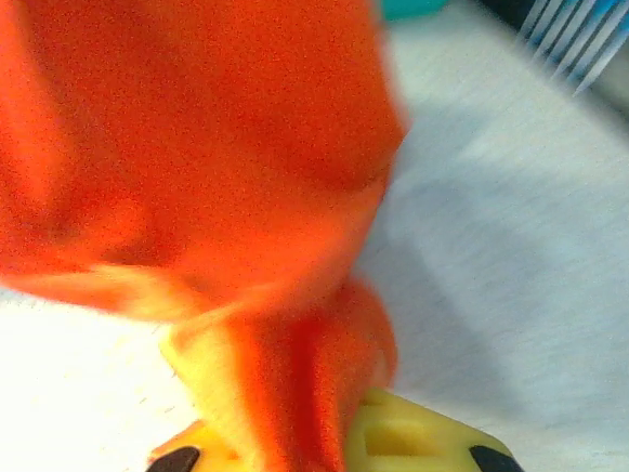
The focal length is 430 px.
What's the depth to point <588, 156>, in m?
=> Close to 0.432 m.
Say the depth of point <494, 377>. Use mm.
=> It's 292 mm away.
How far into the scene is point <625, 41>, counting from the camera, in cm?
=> I'd say 44.5 cm.
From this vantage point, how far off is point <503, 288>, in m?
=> Its depth is about 0.334 m.
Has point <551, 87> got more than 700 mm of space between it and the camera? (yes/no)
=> no
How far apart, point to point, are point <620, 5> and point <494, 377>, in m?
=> Straight line: 0.421 m.
